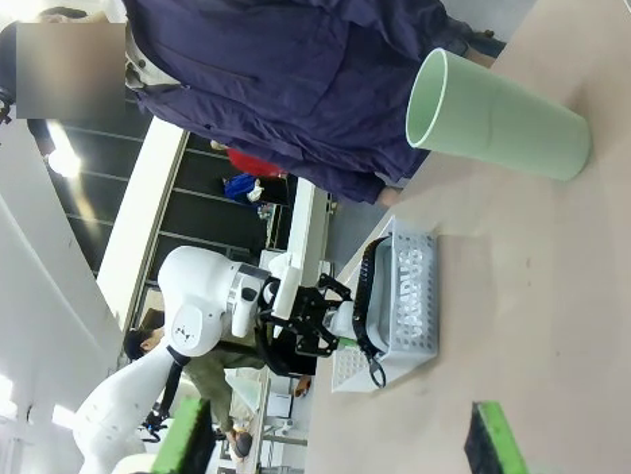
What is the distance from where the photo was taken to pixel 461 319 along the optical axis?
57.0cm

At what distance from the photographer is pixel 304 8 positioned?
27.45 inches

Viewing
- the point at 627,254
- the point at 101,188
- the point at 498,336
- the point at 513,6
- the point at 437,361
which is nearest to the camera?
the point at 627,254

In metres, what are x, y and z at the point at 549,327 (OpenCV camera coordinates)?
(0.212, 0.079, 0.406)

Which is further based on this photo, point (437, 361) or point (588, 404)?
point (437, 361)

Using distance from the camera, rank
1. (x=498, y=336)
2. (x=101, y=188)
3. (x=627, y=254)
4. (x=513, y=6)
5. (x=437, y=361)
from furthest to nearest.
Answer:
(x=101, y=188), (x=513, y=6), (x=437, y=361), (x=498, y=336), (x=627, y=254)

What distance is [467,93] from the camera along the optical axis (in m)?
0.35

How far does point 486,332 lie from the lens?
0.51 meters

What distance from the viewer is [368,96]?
757mm

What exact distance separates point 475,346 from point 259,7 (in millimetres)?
566

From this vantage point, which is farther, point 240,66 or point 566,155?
point 240,66

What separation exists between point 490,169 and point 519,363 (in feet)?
0.80

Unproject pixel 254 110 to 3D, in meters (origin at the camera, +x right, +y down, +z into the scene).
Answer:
(-0.102, -0.213, 0.801)

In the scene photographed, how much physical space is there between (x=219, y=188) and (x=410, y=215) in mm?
4981

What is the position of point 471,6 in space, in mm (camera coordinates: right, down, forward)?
(878, -1305, 2475)

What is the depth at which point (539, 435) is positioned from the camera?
0.38 m

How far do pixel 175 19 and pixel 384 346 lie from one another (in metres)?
0.58

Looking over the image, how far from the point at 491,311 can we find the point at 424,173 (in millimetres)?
334

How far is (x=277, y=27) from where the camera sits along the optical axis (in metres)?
0.70

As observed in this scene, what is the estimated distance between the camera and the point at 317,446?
1083mm

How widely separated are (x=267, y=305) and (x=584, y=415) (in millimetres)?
452

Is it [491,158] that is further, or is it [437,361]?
[437,361]

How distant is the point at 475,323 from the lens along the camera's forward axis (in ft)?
1.75
